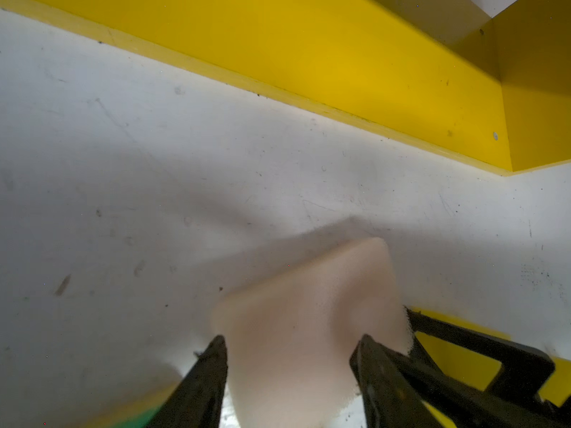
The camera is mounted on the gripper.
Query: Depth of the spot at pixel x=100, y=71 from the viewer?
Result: 12.3cm
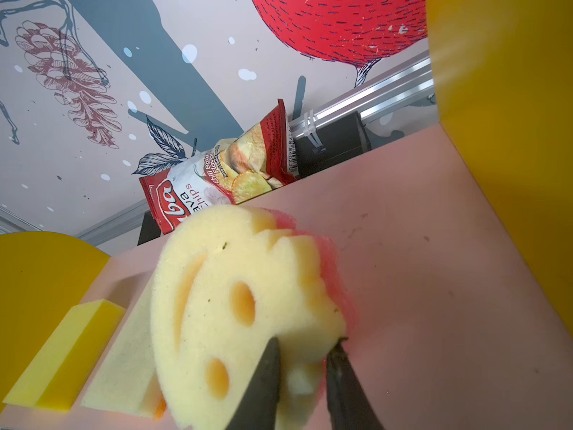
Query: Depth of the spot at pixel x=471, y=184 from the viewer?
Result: 14.5cm
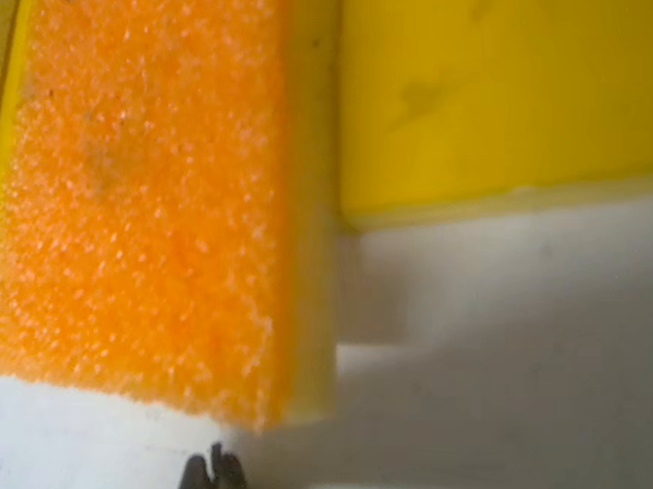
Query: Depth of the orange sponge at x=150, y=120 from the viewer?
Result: 8.5cm
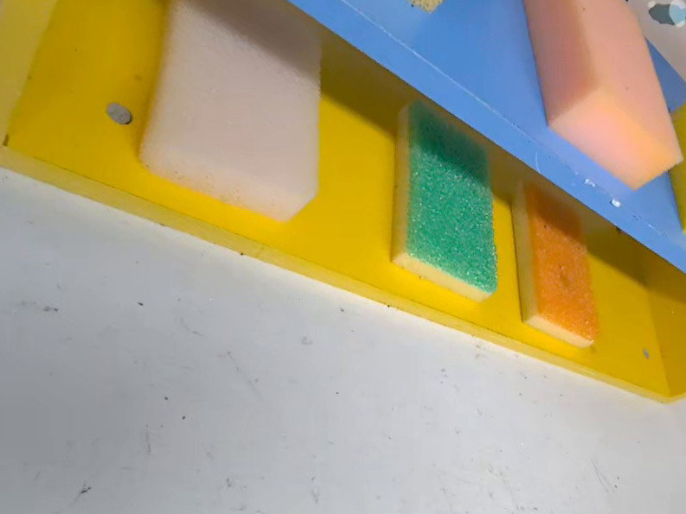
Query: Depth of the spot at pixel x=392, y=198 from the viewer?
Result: 37.5cm
